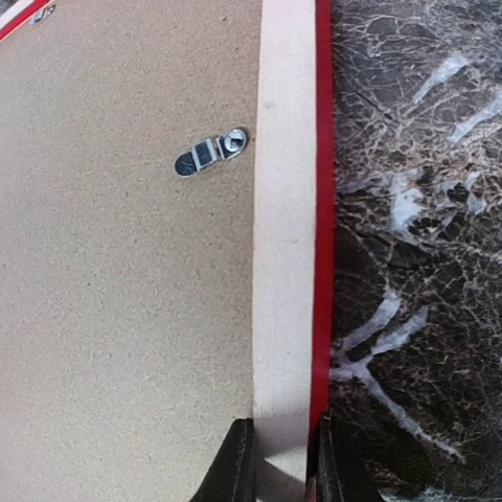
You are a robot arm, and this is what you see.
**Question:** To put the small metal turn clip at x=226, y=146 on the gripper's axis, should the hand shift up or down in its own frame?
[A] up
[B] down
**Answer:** [A] up

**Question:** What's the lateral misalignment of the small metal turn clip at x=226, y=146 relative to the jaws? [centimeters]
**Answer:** left by 1.9 centimeters

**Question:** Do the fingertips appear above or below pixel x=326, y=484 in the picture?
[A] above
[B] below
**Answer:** [A] above

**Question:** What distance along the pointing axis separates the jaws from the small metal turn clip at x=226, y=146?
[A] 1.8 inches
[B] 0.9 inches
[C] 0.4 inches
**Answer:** [A] 1.8 inches

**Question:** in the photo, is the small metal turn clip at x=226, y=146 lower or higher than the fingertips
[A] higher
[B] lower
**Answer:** [A] higher

